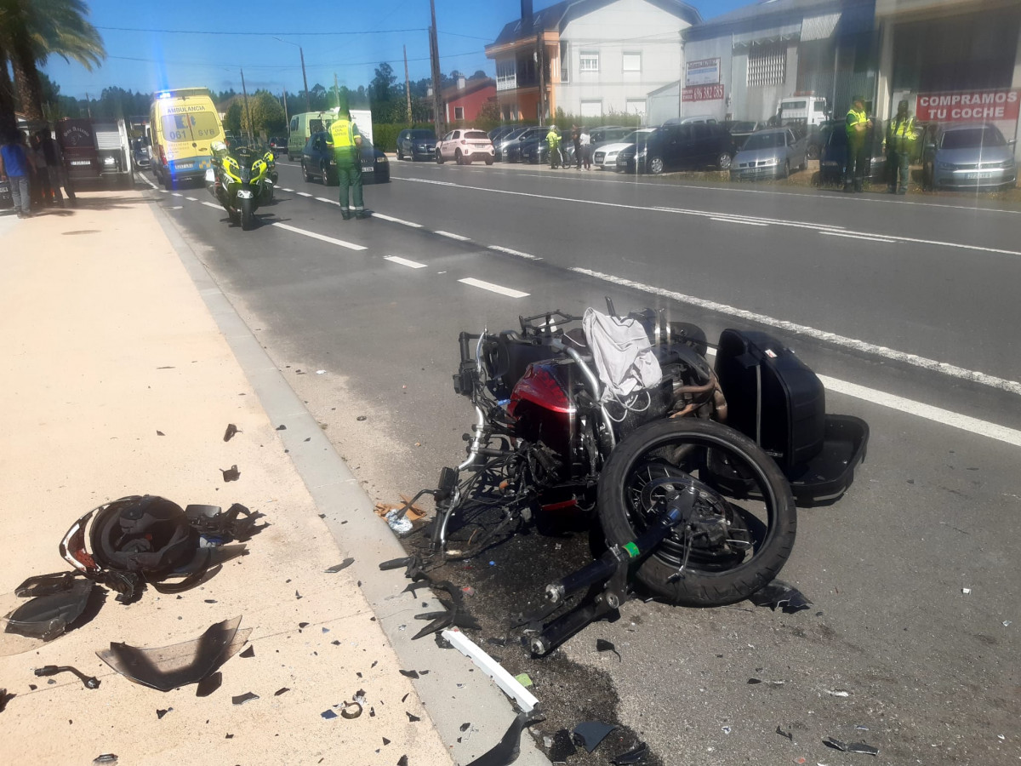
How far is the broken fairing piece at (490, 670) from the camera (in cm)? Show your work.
Opposite edges: (448, 629), (534, 709)
Real span ≈ 40.8 cm
Span in the image = √((534 − 448)² + (709 − 629)²) = 117 px
Focal length ≈ 860 px
Distance from the camera = focal length × real span ÷ span in the image = 860 × 40.8 ÷ 117 = 299.9 cm
